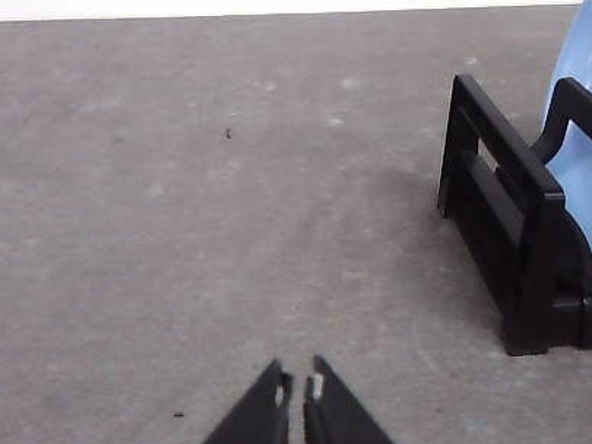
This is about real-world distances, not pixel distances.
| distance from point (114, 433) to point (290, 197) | 0.181 meters |
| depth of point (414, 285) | 0.322 meters |
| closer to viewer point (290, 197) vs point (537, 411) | point (537, 411) |
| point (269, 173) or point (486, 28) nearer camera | point (269, 173) |
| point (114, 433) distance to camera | 0.252 meters |
